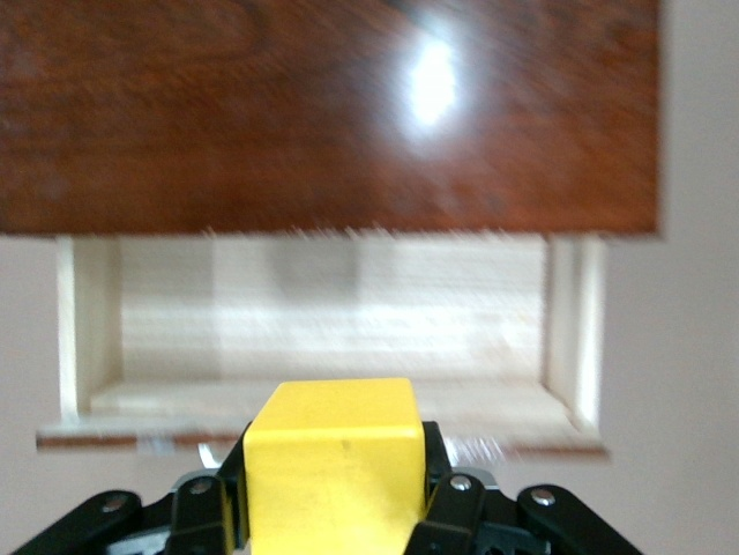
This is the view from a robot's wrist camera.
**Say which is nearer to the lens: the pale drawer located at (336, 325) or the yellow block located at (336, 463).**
Between the yellow block located at (336, 463) and the pale drawer located at (336, 325), the nearer to the camera turns out to be the yellow block.

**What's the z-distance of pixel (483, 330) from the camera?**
Along the camera's viewing axis, pixel (483, 330) is 0.312 m out.

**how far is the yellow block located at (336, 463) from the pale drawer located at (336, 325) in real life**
The vector from the pale drawer located at (336, 325) to the yellow block located at (336, 463) has a length of 0.192 m.

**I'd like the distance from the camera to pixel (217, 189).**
The camera is separated from pixel (217, 189) by 0.224 m.

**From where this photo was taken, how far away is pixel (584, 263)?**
Measured from the camera, pixel (584, 263) is 0.269 m away.

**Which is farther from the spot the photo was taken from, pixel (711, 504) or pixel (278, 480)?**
Between pixel (711, 504) and pixel (278, 480), the object deeper in the scene is pixel (711, 504).

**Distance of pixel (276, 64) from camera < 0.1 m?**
No

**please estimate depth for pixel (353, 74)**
The depth of pixel (353, 74) is 0.222 m.

